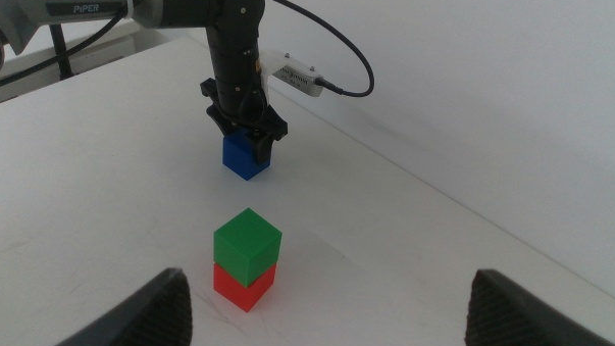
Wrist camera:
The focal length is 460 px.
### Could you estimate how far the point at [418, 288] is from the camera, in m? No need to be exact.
0.58 m.

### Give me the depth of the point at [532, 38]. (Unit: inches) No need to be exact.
21 in.

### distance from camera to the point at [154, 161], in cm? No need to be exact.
66 cm.

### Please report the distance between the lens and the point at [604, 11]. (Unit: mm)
469 mm.

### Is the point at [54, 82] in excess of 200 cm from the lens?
No.

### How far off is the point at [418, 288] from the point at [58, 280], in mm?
422 mm.

